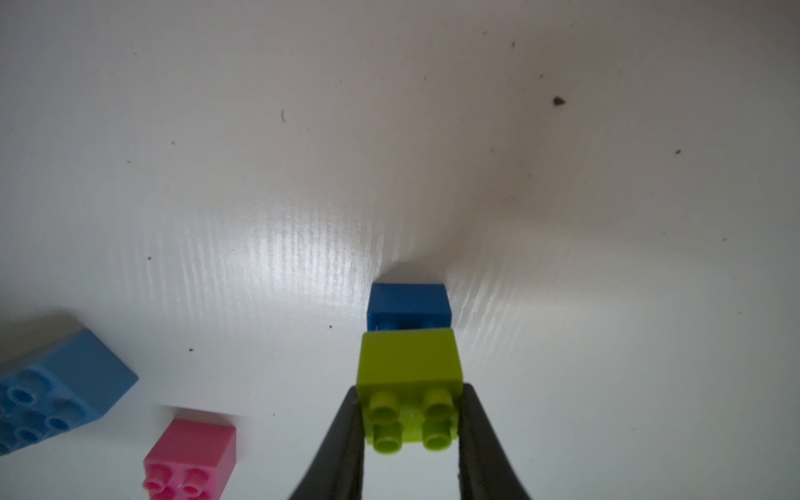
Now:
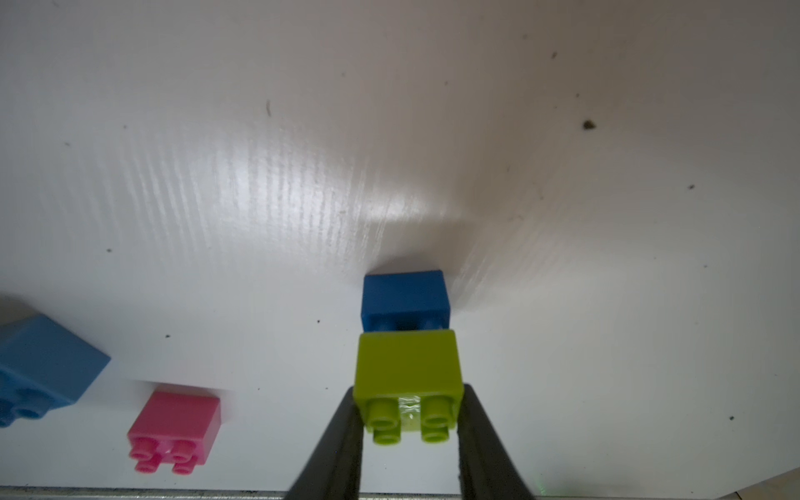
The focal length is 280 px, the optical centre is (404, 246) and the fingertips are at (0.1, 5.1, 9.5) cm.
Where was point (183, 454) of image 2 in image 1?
[195, 485]
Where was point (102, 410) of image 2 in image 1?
[124, 441]
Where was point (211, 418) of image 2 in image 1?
[226, 448]
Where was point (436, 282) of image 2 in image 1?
[439, 291]
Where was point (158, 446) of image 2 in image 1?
[172, 478]
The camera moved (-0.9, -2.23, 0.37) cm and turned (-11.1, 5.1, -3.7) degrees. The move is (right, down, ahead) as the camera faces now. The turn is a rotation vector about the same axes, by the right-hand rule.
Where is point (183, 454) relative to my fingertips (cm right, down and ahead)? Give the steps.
Same point in image 1: (195, 485)
Lens distortion: small
Corrected for the turn = (195, 485) rotated by (11.1, -5.1, 3.7) degrees = (172, 403)
Parallax in y = 403 - 454 = -51 px
Pixels from centre = 403 - 246 = 157 px
Depth = (focal length * move down - pixels from centre * move ahead) / parallax = (280 * (-2.23) - 157 * 0.37) / (-51) = (-624.4 - 58.09) / (-51) = -682.49 / (-51) = 13.4 cm
Right of the camera ~ -10.6 cm
Down from the camera ~ 9.3 cm
From the fingertips = (right, down, depth) - fingertips = (-10.6, 9.3, 13.4) - (0.1, 5.1, 9.5) = (-10.7, 4.2, 3.9) cm
If I closed now, would that point be between the fingertips? no
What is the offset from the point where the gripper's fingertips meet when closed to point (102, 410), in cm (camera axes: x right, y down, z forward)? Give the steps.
Same point in image 1: (124, 441)
Lens distortion: small
Corrected for the turn = (124, 441) rotated by (11.1, -5.1, 3.7) degrees = (93, 365)
Parallax in y = 365 - 410 = -45 px
Pixels from centre = 365 - 246 = 119 px
Depth = (focal length * move down - pixels from centre * move ahead) / parallax = (280 * (-2.23) - 119 * 0.37) / (-45) = (-624.4 - 44.03) / (-45) = -668.43 / (-45) = 14.9 cm
Right of the camera ~ -16.1 cm
Down from the camera ~ 8.2 cm
From the fingertips = (right, down, depth) - fingertips = (-16.1, 8.2, 14.9) - (0.1, 5.1, 9.5) = (-16.2, 3.1, 5.4) cm
If I closed now, would that point be between the fingertips? no
